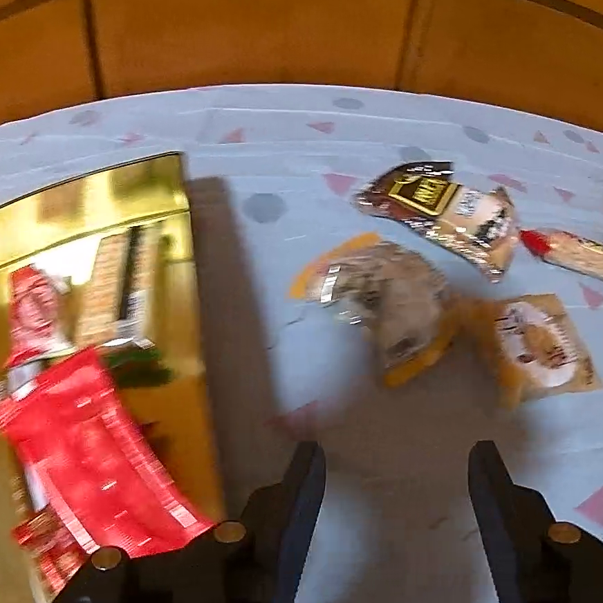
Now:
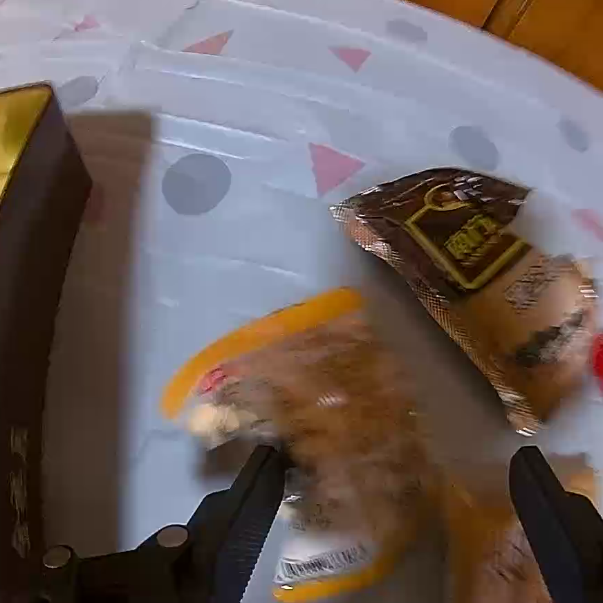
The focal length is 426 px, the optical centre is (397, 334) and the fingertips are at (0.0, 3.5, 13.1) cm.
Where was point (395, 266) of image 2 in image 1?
[391, 216]
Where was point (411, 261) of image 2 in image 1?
[399, 211]
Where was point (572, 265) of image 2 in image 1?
[492, 191]
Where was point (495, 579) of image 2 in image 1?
[510, 336]
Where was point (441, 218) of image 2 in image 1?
[407, 186]
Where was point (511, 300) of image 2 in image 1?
[459, 212]
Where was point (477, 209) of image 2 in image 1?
[425, 177]
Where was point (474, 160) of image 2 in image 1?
[415, 159]
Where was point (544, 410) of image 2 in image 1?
[502, 266]
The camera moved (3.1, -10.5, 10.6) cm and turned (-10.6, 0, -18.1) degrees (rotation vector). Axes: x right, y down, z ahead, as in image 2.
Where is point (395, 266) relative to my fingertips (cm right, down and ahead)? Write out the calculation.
Same point in image 1: (391, 216)
Lens distortion: small
With the camera's turn undone = (391, 216) rotated by (10.6, 0, 18.1) degrees = (443, 131)
Shift in y = 131 - 266 = -135 px
Pixels from centre = 131 - 334 = -203 px
Depth = (focal length * move down - pixels from centre * move ahead) / shift = (426 * (-10.5) - (-203) * 10.6) / (-135) = (-4473 - (-2151.8)) / (-135) = -2321.2 / (-135) = 17.2 cm
Right of the camera = (x - centre x) * depth / focal length = (395 - 397) * 17.2 / 426 = -0.1 cm
Down from the camera = (y - centre y) * depth / focal length = (266 - 334) * 17.2 / 426 = -2.7 cm
From the fingertips = (right, down, depth) - fingertips = (-0.1, -2.7, 17.2) - (0.0, 3.5, 13.1) = (-0.1, -6.2, 4.1) cm
Between the fingers? no
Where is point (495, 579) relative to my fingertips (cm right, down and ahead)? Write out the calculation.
Same point in image 1: (510, 336)
Lens distortion: too large to triangulate
Depth: about 12.5 cm
Right of the camera: about 3.3 cm
Down from the camera: about 8.3 cm
From the fingertips = (right, down, depth) - fingertips = (3.3, 8.3, 12.5) - (0.0, 3.5, 13.1) = (3.3, 4.8, -0.6) cm
Between the fingers? no
